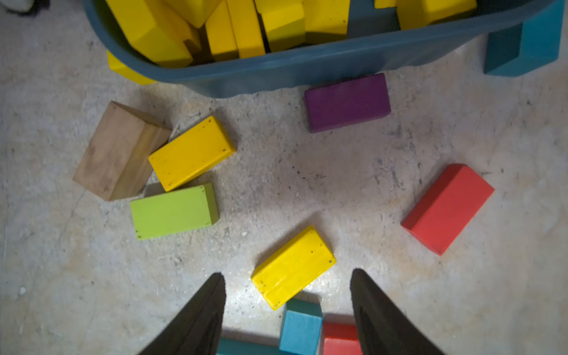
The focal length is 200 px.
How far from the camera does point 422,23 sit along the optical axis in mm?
131

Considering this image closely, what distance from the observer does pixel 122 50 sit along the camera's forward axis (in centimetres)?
9.8

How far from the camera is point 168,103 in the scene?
0.165 meters

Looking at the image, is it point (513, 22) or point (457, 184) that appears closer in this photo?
point (513, 22)

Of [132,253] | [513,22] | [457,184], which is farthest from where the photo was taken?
[132,253]

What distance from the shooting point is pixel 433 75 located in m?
0.157

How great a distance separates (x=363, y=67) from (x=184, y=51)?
0.357ft

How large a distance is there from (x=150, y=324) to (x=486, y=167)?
0.301 m

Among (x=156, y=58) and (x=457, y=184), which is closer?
(x=156, y=58)

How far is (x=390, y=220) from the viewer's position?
16.0 centimetres

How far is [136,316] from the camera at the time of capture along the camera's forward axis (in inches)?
6.65

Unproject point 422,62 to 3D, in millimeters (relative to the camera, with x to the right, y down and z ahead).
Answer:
(101, -77, 147)

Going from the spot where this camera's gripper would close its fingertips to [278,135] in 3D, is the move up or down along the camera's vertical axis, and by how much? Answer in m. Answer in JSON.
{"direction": "up", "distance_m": 0.080}

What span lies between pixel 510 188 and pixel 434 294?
0.099 m

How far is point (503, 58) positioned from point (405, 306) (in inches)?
7.38

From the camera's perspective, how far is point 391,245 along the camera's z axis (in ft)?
0.526

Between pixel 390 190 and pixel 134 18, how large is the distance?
0.184m

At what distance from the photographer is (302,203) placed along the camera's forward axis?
16.2 cm

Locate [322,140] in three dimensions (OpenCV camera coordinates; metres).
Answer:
(0.029, -0.026, 0.161)

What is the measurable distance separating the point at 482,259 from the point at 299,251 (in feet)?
0.482

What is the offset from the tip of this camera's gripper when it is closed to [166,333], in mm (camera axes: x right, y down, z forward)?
(-38, -4, -33)

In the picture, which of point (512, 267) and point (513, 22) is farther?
point (512, 267)

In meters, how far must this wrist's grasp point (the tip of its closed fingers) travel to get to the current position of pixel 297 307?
0.074

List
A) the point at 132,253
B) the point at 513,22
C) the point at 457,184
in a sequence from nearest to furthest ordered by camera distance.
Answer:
1. the point at 513,22
2. the point at 457,184
3. the point at 132,253

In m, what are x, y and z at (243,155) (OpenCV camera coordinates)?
(-0.035, -0.015, 0.163)

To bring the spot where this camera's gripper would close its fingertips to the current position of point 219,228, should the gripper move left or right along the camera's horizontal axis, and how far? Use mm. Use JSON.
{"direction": "left", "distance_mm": 55}

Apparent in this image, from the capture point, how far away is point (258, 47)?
0.116 meters
